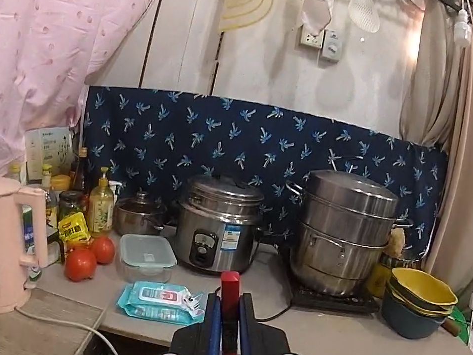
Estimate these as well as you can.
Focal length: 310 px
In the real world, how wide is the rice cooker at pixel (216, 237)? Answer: 23.0 cm.
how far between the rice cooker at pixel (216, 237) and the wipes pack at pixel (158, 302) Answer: 26.9 cm.
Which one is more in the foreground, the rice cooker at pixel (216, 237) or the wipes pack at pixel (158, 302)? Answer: The wipes pack.
